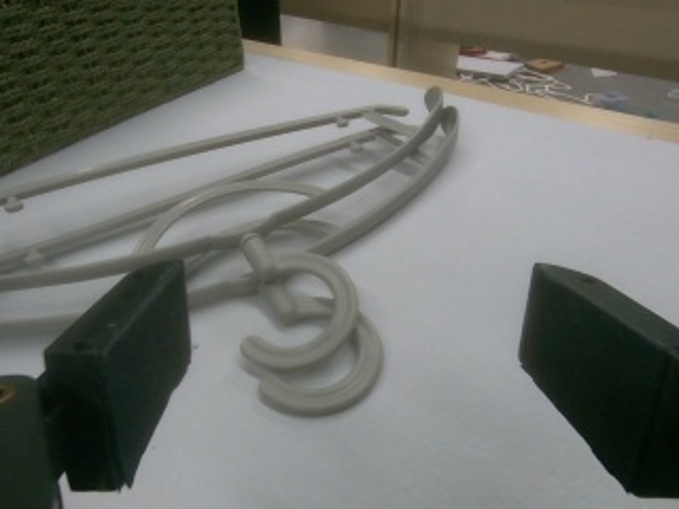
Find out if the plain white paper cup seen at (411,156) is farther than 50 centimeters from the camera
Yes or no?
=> I don't see any plain white paper cup in this image.
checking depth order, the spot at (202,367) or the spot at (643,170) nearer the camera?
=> The spot at (202,367)
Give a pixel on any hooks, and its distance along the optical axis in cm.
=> (321,340), 21.8 centimeters
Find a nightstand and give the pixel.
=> There isn't a nightstand in this view.
